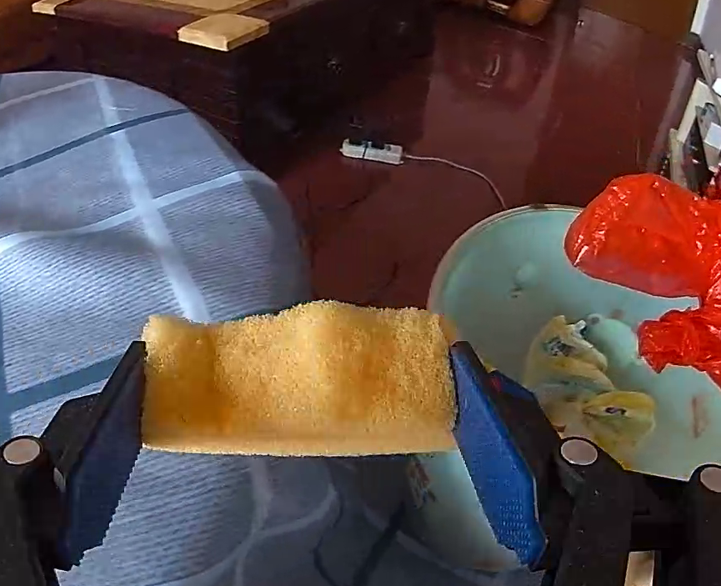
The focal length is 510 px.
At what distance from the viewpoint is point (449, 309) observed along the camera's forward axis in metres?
0.31

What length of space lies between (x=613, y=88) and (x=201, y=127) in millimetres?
2257

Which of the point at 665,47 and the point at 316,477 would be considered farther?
the point at 665,47

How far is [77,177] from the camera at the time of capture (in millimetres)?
297

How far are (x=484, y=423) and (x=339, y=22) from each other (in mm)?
1357

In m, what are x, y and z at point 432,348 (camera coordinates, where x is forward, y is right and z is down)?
(0.115, 0.016, 0.012)

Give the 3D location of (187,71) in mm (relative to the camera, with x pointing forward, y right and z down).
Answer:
(1022, -379, -489)

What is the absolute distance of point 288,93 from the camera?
3.892 ft

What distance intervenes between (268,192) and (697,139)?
4.871 feet

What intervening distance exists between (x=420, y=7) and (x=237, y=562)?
188.7cm

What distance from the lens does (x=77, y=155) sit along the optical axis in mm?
313

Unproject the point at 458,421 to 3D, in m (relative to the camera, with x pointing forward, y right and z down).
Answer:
(0.109, 0.022, 0.028)

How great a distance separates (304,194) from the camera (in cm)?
126.8

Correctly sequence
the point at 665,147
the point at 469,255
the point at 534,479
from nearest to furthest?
the point at 534,479 → the point at 469,255 → the point at 665,147

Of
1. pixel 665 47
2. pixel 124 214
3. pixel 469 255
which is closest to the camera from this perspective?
pixel 124 214

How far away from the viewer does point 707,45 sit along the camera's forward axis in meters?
2.51

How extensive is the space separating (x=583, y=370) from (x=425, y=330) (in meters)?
0.30

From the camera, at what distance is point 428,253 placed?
3.851 feet

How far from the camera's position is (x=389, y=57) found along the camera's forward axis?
5.287 ft

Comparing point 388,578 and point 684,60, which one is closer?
point 388,578

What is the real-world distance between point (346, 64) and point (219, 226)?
4.129 feet

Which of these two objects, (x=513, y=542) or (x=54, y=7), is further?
(x=54, y=7)

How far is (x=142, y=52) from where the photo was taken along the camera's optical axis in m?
1.04
